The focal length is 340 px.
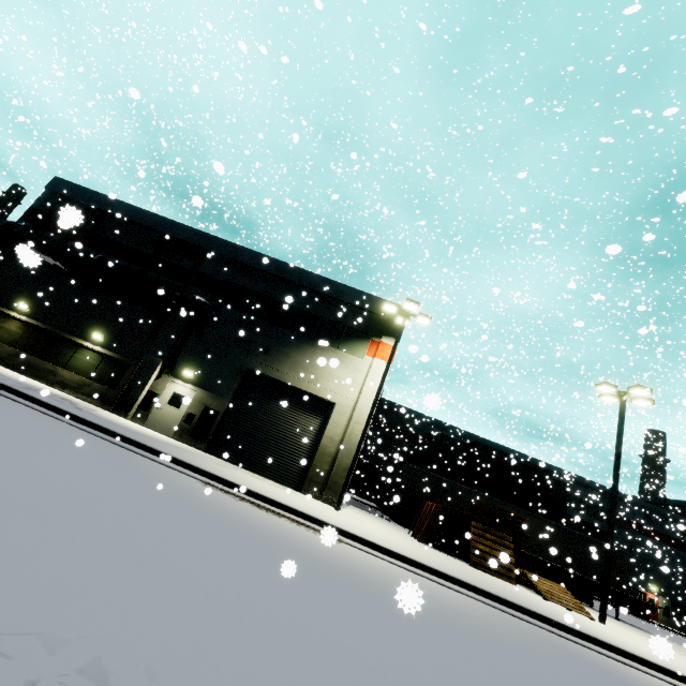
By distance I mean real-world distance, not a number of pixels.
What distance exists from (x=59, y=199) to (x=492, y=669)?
2673cm

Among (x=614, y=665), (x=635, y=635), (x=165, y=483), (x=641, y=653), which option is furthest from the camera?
(x=635, y=635)

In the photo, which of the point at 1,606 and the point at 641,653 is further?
the point at 641,653

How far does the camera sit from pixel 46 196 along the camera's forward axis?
20469mm

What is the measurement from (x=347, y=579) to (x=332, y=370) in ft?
40.2

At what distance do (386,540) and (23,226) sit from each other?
78.7 ft

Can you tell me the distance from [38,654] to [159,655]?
0.74 metres

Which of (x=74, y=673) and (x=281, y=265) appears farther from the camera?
(x=281, y=265)

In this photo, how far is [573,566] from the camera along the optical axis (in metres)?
21.6

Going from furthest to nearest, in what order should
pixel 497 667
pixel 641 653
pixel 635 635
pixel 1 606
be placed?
1. pixel 635 635
2. pixel 641 653
3. pixel 497 667
4. pixel 1 606

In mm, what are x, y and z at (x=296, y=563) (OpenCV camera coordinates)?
(-807, 3813, 5938)

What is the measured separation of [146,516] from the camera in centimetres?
519

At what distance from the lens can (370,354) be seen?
731 inches

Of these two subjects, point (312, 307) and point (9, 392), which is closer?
point (9, 392)

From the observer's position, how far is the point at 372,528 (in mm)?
12992

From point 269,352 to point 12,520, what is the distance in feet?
48.9

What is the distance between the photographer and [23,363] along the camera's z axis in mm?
17281

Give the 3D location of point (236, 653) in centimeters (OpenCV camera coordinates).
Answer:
(-88, 255, 282)

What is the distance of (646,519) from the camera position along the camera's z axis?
3728 centimetres

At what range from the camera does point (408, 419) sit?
39.4m

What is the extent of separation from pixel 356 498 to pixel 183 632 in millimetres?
29978

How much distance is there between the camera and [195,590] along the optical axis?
3.58m

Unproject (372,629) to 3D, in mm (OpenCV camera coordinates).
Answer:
(382, 3719, 4449)
